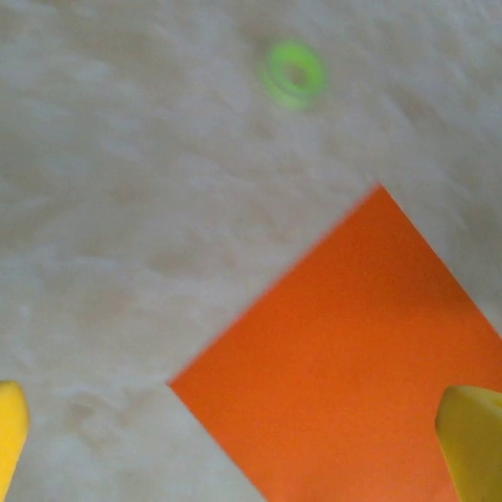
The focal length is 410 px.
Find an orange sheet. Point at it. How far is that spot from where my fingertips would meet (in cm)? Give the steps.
Where the fingertips would meet: at (231, 404), depth ~ 9.4 cm
Orange sheet: at (317, 392), depth ~ 24.1 cm
Ahead = object depth - fingertip depth = 24.1 - 9.4 = 14.7 cm
Right of the fingertips ~ 5.1 cm
Down from the fingertips ~ 4.7 cm
Total distance = sqrt(ahead**2 + right**2 + down**2) = sqrt(14.7**2 + 5.1**2 + 4.7**2) = 16.3 cm
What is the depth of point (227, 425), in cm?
22.0
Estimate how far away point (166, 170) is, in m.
0.238
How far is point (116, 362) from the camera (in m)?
0.209
